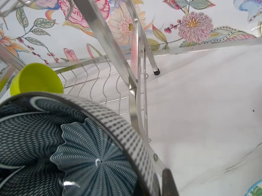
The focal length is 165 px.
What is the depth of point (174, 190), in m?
0.075
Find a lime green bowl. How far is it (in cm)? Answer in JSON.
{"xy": [36, 79], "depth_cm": 38.1}
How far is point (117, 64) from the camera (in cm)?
18.6
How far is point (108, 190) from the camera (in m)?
0.122
